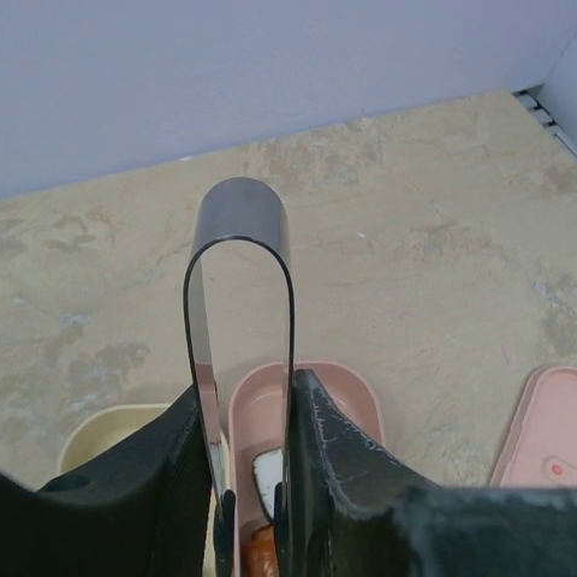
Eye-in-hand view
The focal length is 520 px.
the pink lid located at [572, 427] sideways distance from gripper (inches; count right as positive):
9.0
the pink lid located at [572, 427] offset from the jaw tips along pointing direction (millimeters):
106
